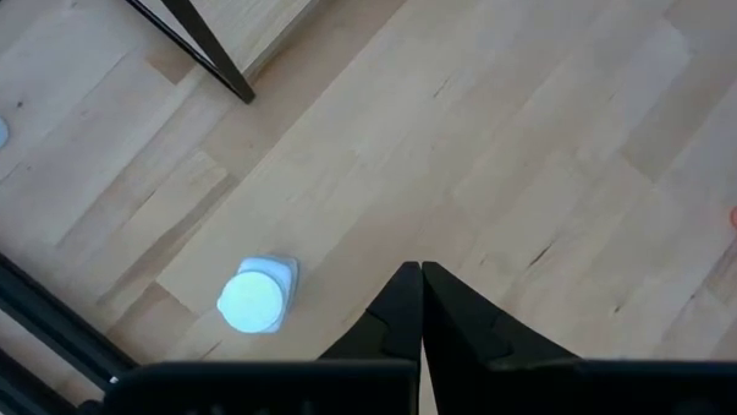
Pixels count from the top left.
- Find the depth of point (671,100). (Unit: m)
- ~0.367 metres
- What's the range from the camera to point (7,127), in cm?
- ~32.8 centimetres
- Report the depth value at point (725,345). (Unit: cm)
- ~36.0 centimetres
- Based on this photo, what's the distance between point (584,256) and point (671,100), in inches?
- ~6.8 inches
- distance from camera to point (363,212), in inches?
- ~13.6 inches
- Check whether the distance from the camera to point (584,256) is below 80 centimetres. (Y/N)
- Y
